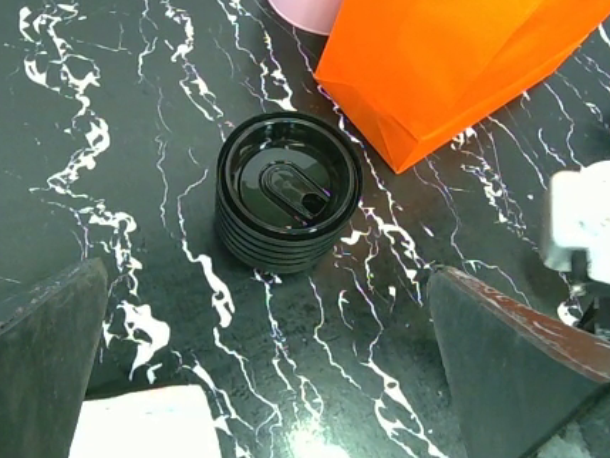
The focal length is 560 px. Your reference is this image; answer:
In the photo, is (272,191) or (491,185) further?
(491,185)

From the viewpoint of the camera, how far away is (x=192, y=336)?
1.185 feet

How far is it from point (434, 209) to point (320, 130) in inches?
5.41

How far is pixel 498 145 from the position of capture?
0.482 m

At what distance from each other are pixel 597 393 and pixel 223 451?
0.982 ft

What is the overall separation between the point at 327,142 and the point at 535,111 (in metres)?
0.253

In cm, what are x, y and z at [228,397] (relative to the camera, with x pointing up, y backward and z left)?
(-10.6, -35.2, 4.9)

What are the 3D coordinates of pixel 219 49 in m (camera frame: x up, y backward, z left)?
(0.151, -0.456, 0.072)

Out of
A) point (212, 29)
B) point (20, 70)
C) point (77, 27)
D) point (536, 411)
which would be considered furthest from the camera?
point (212, 29)

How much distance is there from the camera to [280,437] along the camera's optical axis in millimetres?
350

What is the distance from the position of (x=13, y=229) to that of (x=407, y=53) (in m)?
0.286

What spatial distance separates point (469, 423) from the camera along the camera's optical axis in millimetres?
124

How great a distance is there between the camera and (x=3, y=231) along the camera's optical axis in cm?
35.9

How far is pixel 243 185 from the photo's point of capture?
13.62 inches

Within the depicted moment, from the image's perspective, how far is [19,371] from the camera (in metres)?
0.096

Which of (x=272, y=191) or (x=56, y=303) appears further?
(x=272, y=191)

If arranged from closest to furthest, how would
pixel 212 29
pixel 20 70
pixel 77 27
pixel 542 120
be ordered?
pixel 20 70
pixel 77 27
pixel 212 29
pixel 542 120

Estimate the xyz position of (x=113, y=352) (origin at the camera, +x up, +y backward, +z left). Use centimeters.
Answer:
(-7.7, -34.6, 12.1)

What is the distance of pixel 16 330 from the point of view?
3.70 inches

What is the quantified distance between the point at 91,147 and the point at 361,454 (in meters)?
0.282

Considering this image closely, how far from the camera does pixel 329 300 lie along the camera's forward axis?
39.2 cm

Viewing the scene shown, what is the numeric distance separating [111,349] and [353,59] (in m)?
0.263

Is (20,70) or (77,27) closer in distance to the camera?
(20,70)
